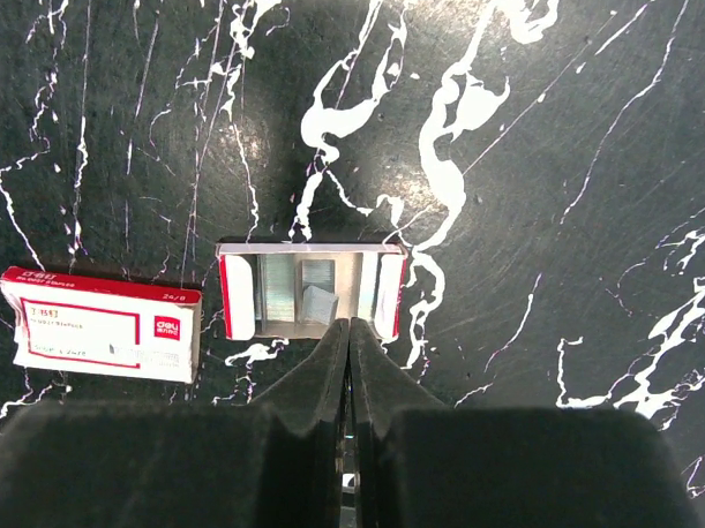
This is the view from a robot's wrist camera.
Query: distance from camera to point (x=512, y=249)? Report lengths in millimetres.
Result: 179 millimetres
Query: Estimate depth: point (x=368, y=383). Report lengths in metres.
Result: 0.091 metres
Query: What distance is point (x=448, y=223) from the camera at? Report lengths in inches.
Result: 6.8 inches
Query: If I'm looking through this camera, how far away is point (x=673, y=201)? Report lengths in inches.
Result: 6.8 inches
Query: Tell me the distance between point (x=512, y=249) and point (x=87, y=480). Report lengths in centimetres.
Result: 17.1 centimetres
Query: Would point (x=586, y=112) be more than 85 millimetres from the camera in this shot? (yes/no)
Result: Yes
